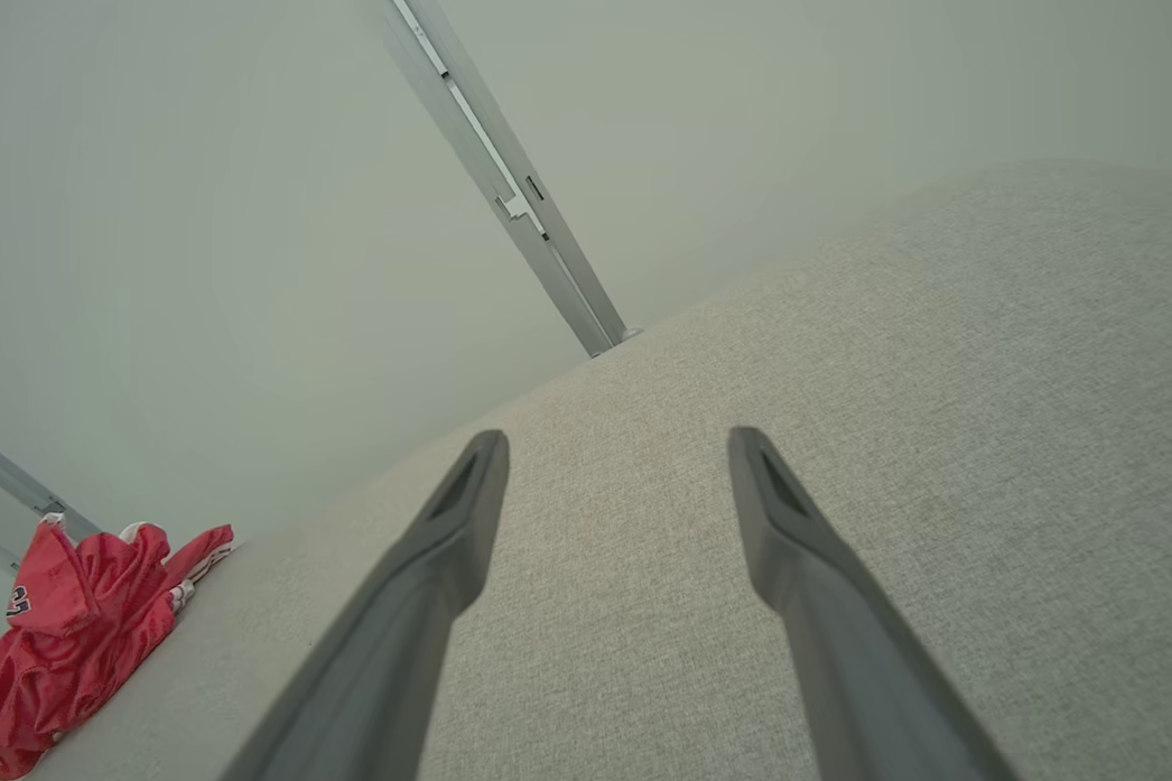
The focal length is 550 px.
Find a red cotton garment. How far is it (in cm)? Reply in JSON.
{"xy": [102, 589], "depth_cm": 50.6}
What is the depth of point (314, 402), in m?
0.88
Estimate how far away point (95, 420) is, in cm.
88.6
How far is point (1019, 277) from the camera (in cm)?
30.4
